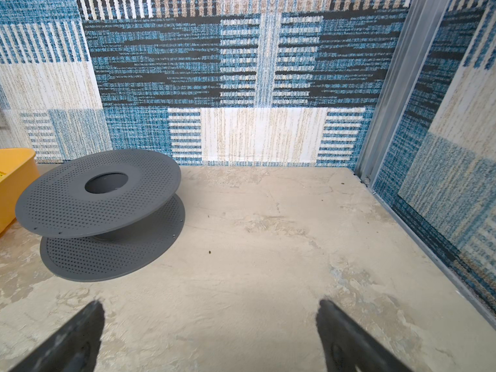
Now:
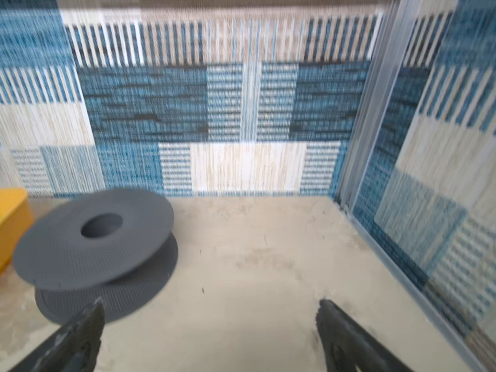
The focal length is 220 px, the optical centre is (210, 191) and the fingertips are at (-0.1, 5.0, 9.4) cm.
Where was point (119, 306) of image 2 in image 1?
[122, 263]
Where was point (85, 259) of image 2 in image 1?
[88, 212]
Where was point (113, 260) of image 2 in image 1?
[115, 212]
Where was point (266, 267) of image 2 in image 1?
[277, 233]
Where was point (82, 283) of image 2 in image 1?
[84, 233]
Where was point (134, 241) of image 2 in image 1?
[138, 195]
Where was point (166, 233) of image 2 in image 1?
[171, 190]
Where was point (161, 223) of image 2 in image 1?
[168, 181]
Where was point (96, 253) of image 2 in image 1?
[100, 206]
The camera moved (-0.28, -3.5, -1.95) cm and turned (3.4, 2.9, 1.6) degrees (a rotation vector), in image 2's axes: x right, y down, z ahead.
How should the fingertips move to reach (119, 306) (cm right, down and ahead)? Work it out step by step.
Same point in image 1: (122, 263)
Lens distortion: small, but non-square pixels can throw off triangulation
Depth ≈ 27.8 cm
Right of the camera ≈ -11.6 cm
Down from the camera ≈ 13.7 cm
Offset = (right, down, depth) − fingertips = (-11.6, 13.7, 27.8) − (-0.1, 5.0, 9.4) = (-11.5, 8.7, 18.4) cm
Would the fingertips close on that exact spot? no
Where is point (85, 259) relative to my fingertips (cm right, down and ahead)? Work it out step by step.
Same point in image 1: (88, 212)
Lens distortion: small, but non-square pixels can throw off triangulation
Depth ≈ 25.6 cm
Right of the camera ≈ -14.7 cm
Down from the camera ≈ 7.5 cm
Offset = (right, down, depth) − fingertips = (-14.7, 7.5, 25.6) − (-0.1, 5.0, 9.4) = (-14.6, 2.5, 16.2) cm
Would the fingertips close on that exact spot? no
